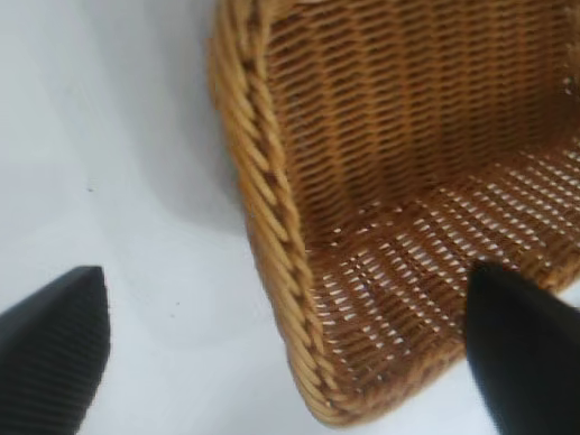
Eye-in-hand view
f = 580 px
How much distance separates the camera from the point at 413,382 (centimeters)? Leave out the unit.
25.4
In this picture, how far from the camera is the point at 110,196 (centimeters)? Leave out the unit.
25.6
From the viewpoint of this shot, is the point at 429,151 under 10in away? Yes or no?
No.
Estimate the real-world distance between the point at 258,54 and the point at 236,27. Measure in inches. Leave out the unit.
0.4
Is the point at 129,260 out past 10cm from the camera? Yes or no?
Yes.
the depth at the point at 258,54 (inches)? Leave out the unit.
6.4
